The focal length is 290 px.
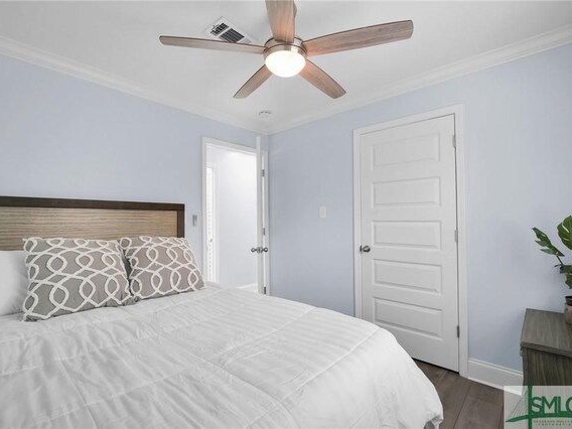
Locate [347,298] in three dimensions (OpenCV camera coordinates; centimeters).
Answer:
(63, 86, 291)

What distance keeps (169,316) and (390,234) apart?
1948mm

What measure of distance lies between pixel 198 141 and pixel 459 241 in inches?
101

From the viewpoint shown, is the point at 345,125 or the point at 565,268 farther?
the point at 345,125

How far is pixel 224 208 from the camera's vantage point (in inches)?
182

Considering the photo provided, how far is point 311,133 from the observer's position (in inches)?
127

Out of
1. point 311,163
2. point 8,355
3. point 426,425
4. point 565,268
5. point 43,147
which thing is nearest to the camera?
point 8,355

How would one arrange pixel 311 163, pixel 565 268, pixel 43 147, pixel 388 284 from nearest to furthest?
pixel 565 268 → pixel 43 147 → pixel 388 284 → pixel 311 163

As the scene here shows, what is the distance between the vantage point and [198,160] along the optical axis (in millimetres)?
2963

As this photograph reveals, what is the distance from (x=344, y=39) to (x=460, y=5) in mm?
776

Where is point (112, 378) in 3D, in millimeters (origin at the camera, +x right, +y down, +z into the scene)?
(-570, 537, 935)

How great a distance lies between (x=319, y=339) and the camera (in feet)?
3.98

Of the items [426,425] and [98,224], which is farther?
[98,224]

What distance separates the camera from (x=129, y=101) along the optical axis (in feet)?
8.15

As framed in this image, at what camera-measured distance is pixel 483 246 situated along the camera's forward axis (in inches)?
84.4

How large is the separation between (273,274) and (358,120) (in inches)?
81.2

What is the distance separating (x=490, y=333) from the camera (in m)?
2.12

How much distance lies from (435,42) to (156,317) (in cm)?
245

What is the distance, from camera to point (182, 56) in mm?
2097

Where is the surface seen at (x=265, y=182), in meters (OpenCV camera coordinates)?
(-0.26, -0.39, 3.53)

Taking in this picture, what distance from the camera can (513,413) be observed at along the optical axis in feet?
5.68

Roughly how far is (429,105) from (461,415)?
7.43 feet
